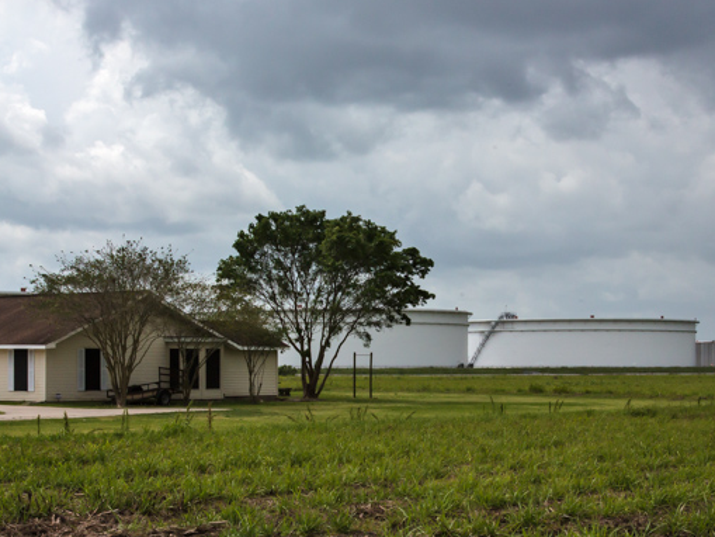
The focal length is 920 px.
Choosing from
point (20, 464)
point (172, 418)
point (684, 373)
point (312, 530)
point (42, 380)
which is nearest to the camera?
point (312, 530)

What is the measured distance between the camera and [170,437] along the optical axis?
696 inches

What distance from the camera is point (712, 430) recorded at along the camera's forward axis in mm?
18685

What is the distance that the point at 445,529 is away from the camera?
356 inches

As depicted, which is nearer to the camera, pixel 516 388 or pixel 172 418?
pixel 172 418

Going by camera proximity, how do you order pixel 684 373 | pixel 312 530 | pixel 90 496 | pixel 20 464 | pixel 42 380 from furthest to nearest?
pixel 684 373, pixel 42 380, pixel 20 464, pixel 90 496, pixel 312 530

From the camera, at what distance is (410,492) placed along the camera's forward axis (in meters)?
11.2

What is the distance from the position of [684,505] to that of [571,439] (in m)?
7.20

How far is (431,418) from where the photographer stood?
2391 cm

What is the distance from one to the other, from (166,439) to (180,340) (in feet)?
61.6

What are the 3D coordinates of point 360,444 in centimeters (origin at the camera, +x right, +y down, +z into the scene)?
(5, 306, 1582)

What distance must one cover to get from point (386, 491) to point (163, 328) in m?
25.3

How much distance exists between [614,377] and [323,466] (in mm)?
51397

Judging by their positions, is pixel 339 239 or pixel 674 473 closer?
pixel 674 473

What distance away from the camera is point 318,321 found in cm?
4224

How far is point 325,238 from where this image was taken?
1541 inches

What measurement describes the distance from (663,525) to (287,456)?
6.86m

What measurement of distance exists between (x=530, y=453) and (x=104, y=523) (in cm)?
712

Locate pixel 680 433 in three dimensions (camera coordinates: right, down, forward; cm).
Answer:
(655, 335, 1803)

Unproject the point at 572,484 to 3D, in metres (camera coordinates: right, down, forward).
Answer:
(2.76, 2.77, 11.50)

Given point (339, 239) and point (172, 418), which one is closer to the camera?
point (172, 418)

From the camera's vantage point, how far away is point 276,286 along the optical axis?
40.4 metres

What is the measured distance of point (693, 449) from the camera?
50.2 ft
